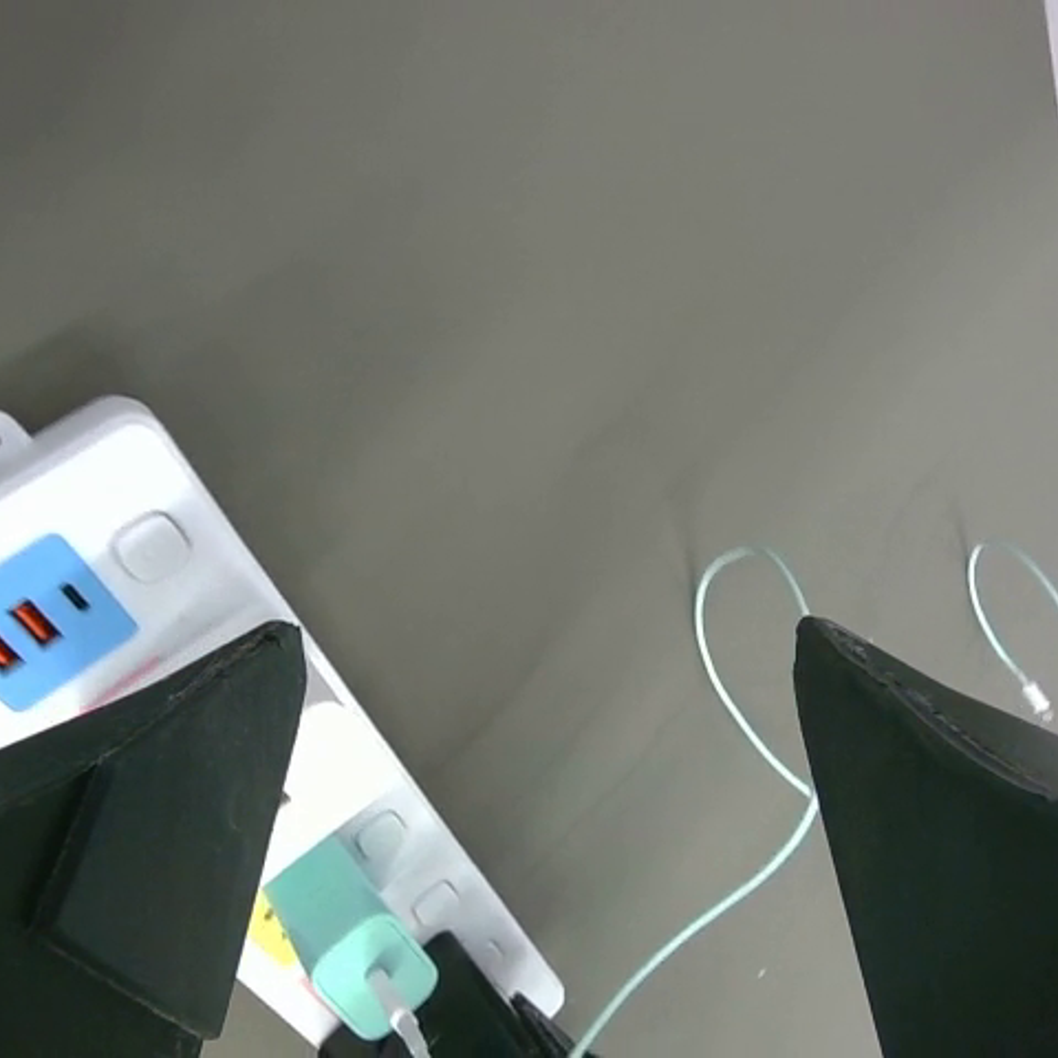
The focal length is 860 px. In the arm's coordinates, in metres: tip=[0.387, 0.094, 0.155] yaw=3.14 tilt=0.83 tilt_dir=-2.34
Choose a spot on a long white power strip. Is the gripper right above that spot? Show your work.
Long white power strip: at (67, 563)
Where the gripper would land: (270, 482)
Offset right in the picture ≈ -0.060 m
Offset up in the picture ≈ -0.003 m
Picture right, in the arm's axes = (cos(yaw), sin(yaw)) = (cos(3.14), sin(3.14)) = (-1.000, 0.002)
Picture up, in the arm's axes = (-sin(yaw), cos(yaw)) = (-0.002, -1.000)
Move = offset right · picture right + offset up · picture up = -0.060 · (-1.000, 0.002) + (-0.003) · (-0.002, -1.000) = (0.060, 0.003) m
Target = tip + move = (0.387, 0.094) + (0.060, 0.003) = (0.447, 0.097) m
Length of the move = √(0.060² + 0.003²) = 0.060 m
Lined up (within 0.02 m)? 0.060 ≥ 0.02, so no
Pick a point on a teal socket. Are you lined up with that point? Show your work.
Teal socket: at (344, 935)
Where the gripper would land: (270, 482)
Offset right in the picture ≈ -0.015 m, after correcting for the viewing angle (in raw pixels, the point is right of the landing spot)
Offset up in the picture ≈ -0.110 m
Picture right, in the arm's axes = (cos(yaw), sin(yaw)) = (cos(3.14), sin(3.14)) = (-1.000, 0.002)
Picture up, in the arm's axes = (-sin(yaw), cos(yaw)) = (-0.002, -1.000)
Move = offset right · picture right + offset up · picture up = -0.015 · (-1.000, 0.002) + (-0.110) · (-0.002, -1.000) = (0.015, 0.110) m
Target = tip + move = (0.387, 0.094) + (0.015, 0.110) = (0.402, 0.204) m
Length of the move = √(0.015² + 0.110²) = 0.111 m
Lined up (within 0.02 m)? 0.111 ≥ 0.02, so no
